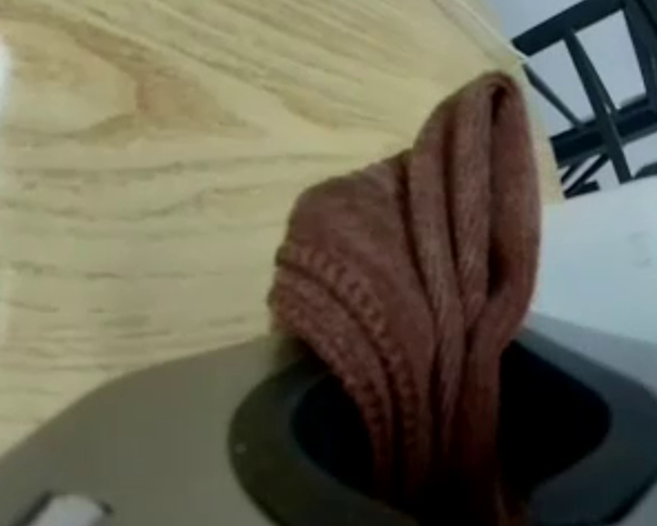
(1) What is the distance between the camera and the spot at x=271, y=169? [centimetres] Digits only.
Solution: 9.6
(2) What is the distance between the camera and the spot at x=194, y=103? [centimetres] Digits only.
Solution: 8.3
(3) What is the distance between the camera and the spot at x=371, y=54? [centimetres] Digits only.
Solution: 12.6
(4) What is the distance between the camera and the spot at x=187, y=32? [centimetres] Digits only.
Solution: 8.2
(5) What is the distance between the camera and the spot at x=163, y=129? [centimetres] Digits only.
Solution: 7.9
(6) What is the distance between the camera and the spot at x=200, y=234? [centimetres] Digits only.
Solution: 8.3
